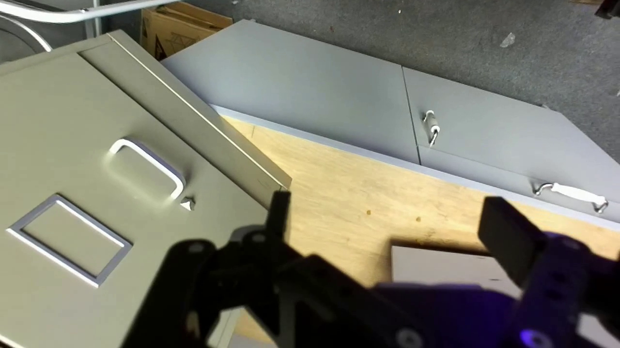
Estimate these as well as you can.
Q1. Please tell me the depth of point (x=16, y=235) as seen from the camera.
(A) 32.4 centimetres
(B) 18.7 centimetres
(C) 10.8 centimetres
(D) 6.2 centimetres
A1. (A)

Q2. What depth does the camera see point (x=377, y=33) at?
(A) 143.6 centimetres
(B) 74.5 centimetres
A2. (A)

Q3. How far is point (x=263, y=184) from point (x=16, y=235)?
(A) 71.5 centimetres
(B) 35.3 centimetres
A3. (B)

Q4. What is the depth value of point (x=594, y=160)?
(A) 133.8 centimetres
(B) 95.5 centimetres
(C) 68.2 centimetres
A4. (B)

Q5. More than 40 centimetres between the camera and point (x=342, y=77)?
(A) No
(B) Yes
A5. (B)

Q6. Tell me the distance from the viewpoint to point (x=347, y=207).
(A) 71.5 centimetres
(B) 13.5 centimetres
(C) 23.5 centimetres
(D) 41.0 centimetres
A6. (A)

